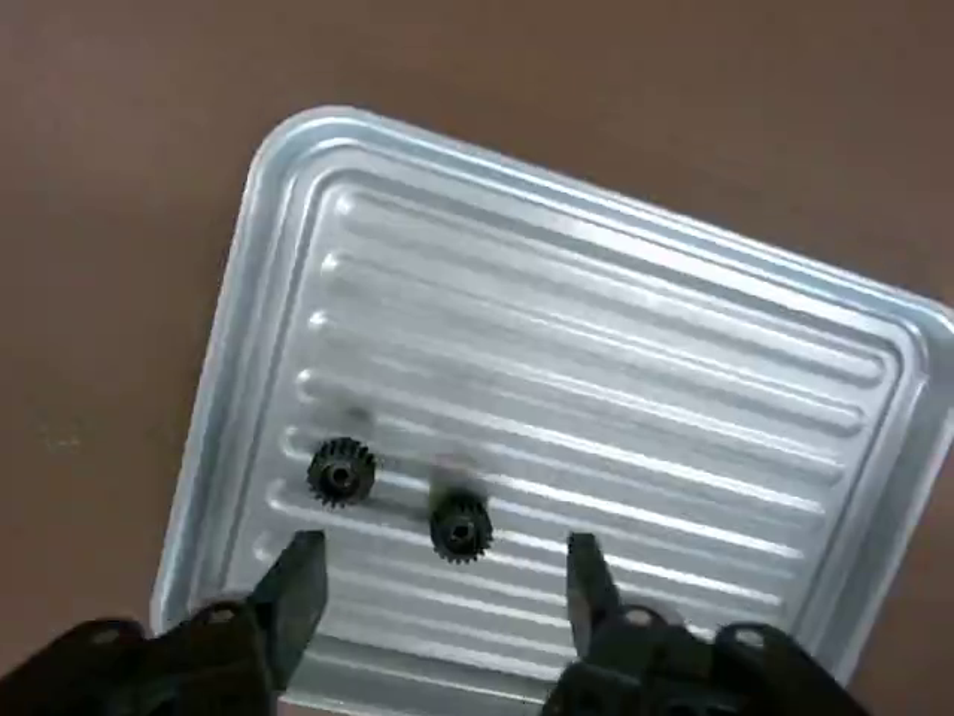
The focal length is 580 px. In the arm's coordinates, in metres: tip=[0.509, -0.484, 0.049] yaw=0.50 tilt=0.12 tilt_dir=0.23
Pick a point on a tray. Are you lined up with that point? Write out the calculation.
Tray: at (626, 373)
Going straight down, the gripper lands at: (442, 490)
Gap right in the image ~ 0.065 m
Gap up in the image ~ 0.040 m
Image right, in the arm's axes = (cos(yaw), sin(yaw)) = (cos(0.50), sin(0.50)) = (0.878, 0.479)
Image up, in the arm's axes = (-sin(yaw), cos(yaw)) = (-0.479, 0.878)
Move = gap right * image right + gap up * image up = 0.065 * (0.878, 0.479) + 0.040 * (-0.479, 0.878) = (0.038, 0.066) m
Goal = tip + move = (0.509, -0.484) + (0.038, 0.066) = (0.547, -0.418) m
Length of the move = sqrt(0.038**2 + 0.066**2) = 0.076 m
Lined up (within 0.02 m)? 0.076 >= 0.02, so no
